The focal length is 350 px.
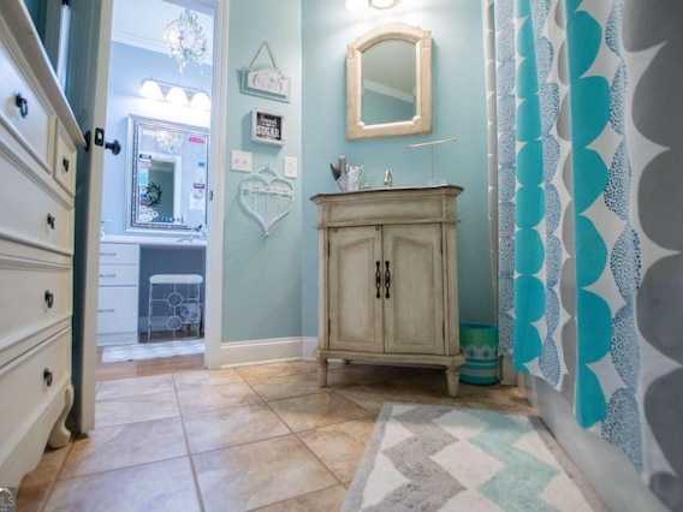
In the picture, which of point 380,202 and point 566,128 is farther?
point 380,202

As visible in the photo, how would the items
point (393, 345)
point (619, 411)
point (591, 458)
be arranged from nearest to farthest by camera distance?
point (619, 411) < point (591, 458) < point (393, 345)

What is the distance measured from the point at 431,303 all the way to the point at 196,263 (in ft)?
8.89

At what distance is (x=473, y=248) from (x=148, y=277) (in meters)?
2.92

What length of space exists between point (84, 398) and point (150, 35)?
351 centimetres

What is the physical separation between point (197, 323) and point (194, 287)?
0.36m

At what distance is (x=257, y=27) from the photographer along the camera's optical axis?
2.15 m

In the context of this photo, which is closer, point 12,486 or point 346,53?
point 12,486

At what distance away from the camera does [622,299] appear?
66 centimetres

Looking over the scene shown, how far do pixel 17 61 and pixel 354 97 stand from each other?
1.74 meters

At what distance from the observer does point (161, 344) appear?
8.86 ft

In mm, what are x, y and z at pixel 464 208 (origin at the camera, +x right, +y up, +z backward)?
(668, 260, -1966)

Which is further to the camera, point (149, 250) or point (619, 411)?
point (149, 250)

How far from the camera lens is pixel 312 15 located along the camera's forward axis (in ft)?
7.33

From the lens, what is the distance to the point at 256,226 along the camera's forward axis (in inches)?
82.4

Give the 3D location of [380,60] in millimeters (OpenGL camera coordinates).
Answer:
(227, 1158, -2108)

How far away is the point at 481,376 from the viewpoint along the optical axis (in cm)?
168

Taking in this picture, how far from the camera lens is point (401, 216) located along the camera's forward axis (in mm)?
1574

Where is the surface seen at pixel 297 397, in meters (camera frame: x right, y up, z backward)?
(-0.19, -0.59, -1.48)

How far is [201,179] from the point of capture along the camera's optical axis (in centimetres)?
352

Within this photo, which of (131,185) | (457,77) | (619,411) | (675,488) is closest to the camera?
(675,488)

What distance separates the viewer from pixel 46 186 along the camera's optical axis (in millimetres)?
784

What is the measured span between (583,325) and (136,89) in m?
3.93
